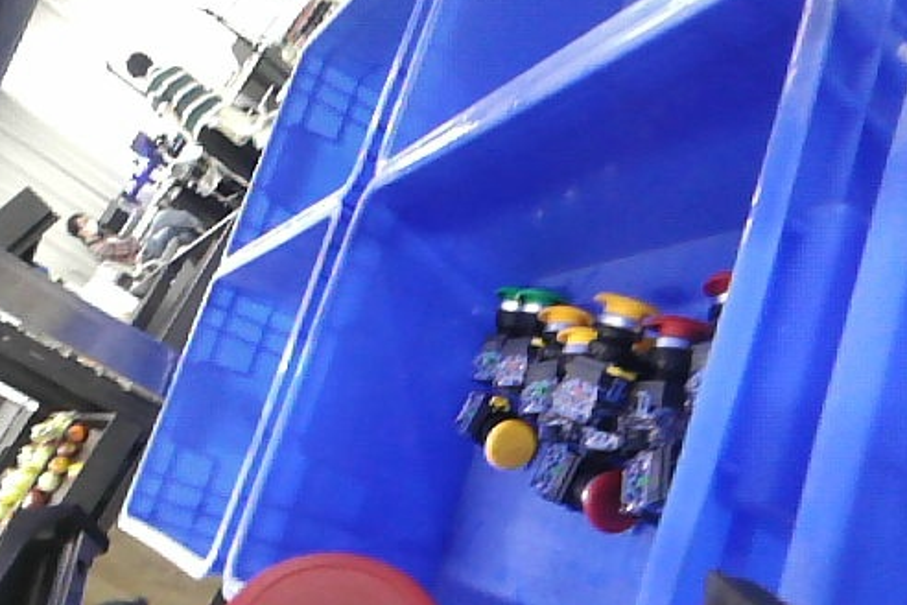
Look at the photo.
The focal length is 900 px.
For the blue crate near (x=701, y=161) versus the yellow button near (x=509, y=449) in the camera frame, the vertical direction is up.
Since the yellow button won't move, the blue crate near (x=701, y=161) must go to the left in the image to meet it.
